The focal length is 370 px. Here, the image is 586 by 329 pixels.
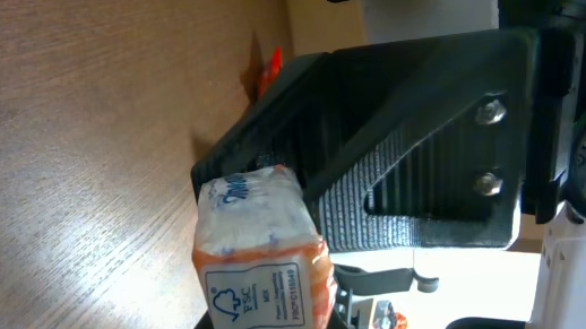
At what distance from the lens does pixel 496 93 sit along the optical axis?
103 millimetres

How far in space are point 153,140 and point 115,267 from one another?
12.8cm

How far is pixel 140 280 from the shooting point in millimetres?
347

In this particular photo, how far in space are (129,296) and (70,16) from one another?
246 millimetres

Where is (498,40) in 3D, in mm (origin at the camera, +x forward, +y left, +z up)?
(100, -54, 33)

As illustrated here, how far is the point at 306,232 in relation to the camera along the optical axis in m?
0.062

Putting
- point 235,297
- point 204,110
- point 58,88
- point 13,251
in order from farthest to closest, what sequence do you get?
point 204,110 > point 58,88 > point 13,251 > point 235,297

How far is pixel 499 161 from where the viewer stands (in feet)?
0.361

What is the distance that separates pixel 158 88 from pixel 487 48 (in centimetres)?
34.0

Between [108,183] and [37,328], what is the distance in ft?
0.396

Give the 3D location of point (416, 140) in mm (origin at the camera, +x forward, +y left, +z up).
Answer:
(94, -31, 6)

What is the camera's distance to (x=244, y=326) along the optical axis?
0.062 metres

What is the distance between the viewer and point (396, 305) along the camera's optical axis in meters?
2.892

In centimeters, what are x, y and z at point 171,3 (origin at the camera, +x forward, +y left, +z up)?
(39.8, 13.3, 17.5)

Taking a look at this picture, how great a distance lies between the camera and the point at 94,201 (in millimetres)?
296

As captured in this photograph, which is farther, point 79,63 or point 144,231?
point 144,231

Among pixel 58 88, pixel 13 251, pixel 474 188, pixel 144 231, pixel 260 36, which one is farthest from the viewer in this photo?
pixel 260 36

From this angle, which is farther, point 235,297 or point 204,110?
point 204,110

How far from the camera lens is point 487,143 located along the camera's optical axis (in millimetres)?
108

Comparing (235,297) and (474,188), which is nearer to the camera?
(235,297)

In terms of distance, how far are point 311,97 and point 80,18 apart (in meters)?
0.249

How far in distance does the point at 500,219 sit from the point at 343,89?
7.0cm

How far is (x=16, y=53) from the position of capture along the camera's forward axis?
23.7 cm
